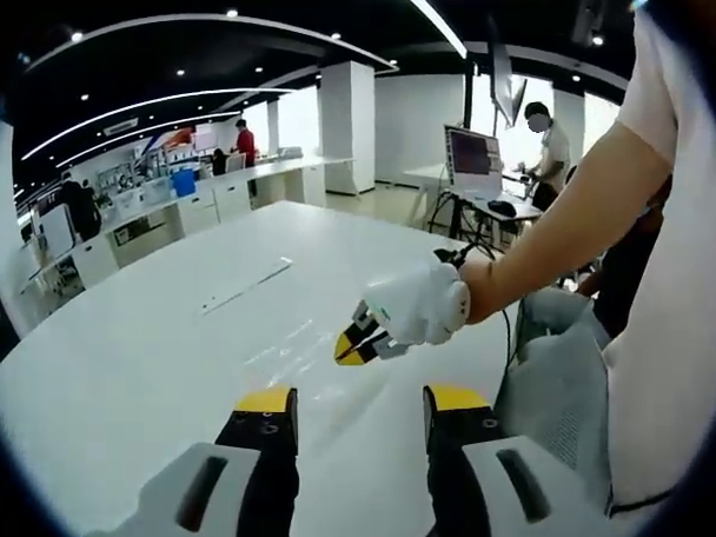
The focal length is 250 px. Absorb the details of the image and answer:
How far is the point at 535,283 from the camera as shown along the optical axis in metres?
0.209

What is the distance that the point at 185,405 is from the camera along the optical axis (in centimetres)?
28.3

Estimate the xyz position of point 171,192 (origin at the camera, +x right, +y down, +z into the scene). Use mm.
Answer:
(-1954, -804, 1973)

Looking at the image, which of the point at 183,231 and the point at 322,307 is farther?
the point at 183,231

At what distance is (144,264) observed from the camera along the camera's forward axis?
70.1 centimetres

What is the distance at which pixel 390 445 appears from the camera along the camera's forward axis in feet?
0.859

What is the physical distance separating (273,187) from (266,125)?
3.543m

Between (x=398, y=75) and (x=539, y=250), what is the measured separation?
539.8 centimetres

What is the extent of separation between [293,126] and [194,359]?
6049 mm

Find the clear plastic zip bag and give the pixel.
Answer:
[283,332]

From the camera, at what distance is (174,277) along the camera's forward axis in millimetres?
618

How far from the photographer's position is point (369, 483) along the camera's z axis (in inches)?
8.45

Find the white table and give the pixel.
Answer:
(128,368)

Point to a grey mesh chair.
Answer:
(557, 368)

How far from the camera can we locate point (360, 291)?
56.7 centimetres

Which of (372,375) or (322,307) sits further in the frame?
(322,307)

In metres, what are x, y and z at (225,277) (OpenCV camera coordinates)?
(-0.367, 0.023, 0.621)

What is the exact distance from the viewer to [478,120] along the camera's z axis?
131.99 inches

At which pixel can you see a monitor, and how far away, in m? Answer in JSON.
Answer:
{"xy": [475, 157], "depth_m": 0.816}

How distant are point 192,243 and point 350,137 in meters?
3.863
